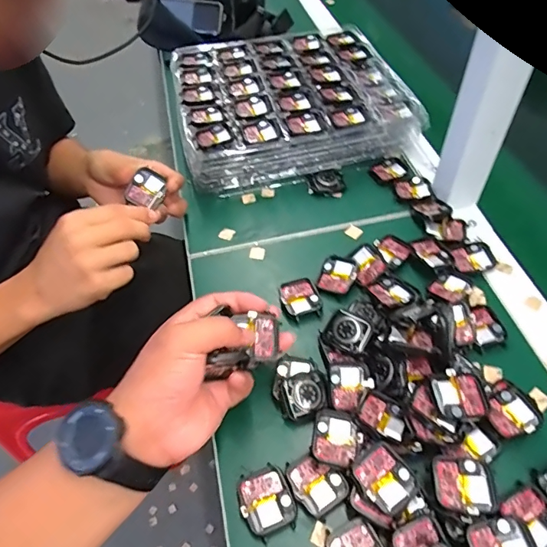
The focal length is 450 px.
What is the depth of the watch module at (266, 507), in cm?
34.0
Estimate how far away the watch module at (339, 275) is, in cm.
45.8
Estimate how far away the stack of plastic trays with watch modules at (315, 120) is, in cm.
62.8
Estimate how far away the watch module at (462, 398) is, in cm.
35.3
